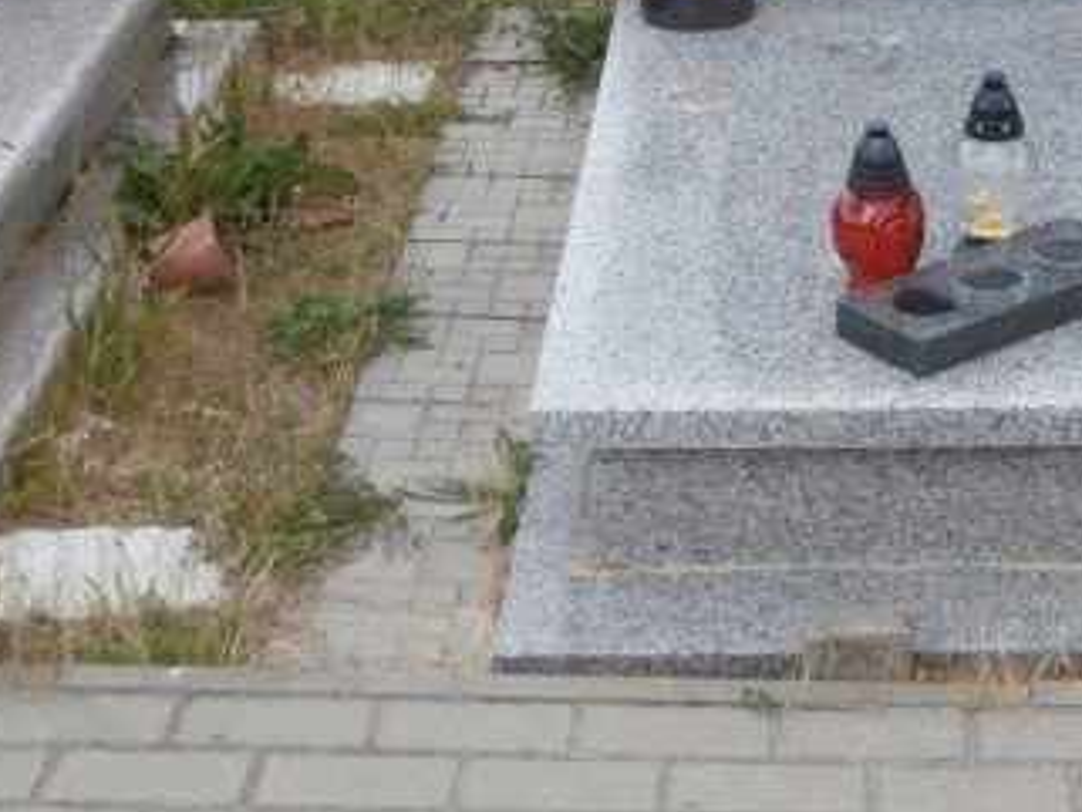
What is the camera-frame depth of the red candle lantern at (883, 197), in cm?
338.1
